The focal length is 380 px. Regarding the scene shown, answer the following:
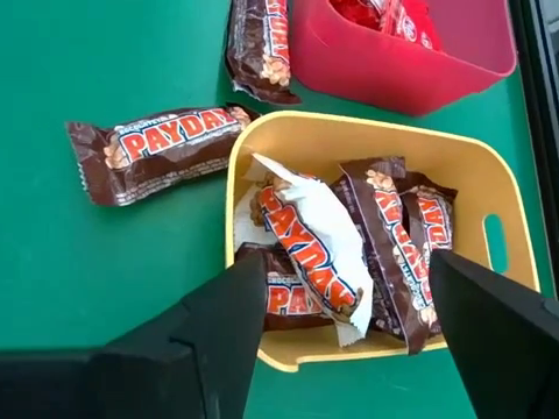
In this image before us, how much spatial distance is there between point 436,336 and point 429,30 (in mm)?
212

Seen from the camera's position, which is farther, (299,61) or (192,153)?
(299,61)

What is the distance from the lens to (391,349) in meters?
0.167

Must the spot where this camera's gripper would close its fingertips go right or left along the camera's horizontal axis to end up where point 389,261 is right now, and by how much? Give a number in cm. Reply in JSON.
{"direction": "right", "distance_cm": 3.1}

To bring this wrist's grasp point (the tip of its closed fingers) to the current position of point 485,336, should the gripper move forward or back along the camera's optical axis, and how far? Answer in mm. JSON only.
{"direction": "back", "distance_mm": 34}

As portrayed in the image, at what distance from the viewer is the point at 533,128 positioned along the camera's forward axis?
0.990 feet

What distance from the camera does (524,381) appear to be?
63 millimetres

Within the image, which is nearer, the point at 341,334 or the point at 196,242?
the point at 341,334

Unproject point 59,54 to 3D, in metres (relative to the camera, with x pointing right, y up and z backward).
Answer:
(-0.111, 0.079, -0.200)

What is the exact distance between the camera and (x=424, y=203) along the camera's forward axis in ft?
0.696

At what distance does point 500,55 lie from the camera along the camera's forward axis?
0.724 feet

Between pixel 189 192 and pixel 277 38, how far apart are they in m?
0.098

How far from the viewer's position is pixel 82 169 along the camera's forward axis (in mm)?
171

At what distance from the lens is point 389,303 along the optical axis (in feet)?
0.539

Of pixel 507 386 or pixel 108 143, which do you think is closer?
pixel 507 386

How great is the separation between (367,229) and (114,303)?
120 millimetres

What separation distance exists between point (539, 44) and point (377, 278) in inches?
11.61

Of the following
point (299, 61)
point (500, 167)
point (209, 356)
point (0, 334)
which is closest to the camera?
point (209, 356)

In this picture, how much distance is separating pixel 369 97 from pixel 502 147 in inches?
5.10

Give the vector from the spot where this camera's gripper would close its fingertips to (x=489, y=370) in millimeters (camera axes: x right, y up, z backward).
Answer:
(24, -15, 35)

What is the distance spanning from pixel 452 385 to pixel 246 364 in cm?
18.6

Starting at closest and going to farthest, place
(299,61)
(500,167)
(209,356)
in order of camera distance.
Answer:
(209,356)
(500,167)
(299,61)

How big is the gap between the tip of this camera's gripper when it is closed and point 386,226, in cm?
7.4

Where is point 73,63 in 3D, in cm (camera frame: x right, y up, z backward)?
(-10.5, 7.5, -20.0)

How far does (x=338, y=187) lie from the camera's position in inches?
7.42

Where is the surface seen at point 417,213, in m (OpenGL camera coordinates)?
(0.078, -0.002, -0.208)

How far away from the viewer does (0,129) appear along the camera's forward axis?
182 millimetres
